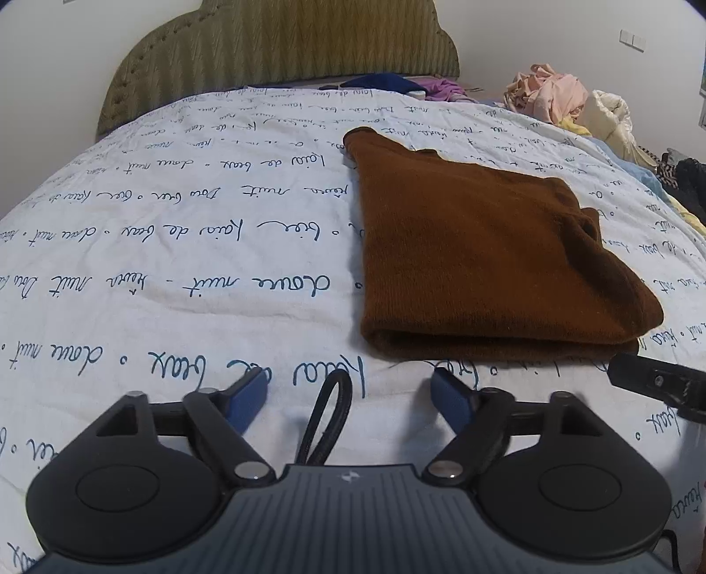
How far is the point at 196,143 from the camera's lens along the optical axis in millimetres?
372

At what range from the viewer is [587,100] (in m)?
0.637

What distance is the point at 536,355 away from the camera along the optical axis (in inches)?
6.51

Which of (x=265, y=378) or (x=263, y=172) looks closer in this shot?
(x=265, y=378)

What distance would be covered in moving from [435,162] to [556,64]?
2.041 metres

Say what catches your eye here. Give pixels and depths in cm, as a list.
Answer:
- folded rust-brown knit garment [481, 252]: 18.9 cm
- script-printed white quilt [177, 247]: 22.4 cm

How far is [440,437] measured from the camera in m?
0.140

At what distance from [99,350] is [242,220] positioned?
15.0 centimetres

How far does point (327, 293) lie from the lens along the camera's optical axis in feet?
0.658

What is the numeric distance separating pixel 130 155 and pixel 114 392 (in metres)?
0.351

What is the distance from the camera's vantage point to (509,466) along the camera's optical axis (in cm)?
5.7

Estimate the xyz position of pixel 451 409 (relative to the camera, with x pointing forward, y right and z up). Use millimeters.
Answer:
(116, 39, -45)

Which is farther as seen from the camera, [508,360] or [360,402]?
[508,360]

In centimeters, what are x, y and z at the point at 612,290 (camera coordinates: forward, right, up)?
(17.0, 17.7, 0.2)

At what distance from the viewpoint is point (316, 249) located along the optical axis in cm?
23.2

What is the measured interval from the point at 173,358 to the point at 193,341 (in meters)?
0.015

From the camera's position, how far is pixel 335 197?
288mm

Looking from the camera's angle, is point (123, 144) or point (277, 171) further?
point (123, 144)
